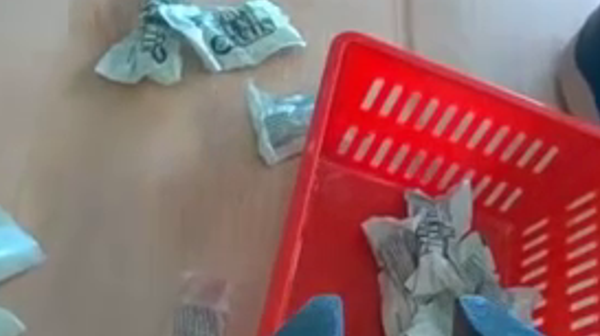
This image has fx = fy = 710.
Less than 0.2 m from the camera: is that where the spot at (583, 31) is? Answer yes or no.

No.

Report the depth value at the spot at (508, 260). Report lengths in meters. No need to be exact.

0.28 m.

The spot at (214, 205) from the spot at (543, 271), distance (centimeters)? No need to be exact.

12 cm.

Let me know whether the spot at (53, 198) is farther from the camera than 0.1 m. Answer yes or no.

Yes.

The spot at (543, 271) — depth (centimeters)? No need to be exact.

26 cm.

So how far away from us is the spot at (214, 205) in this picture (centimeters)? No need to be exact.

26 cm.

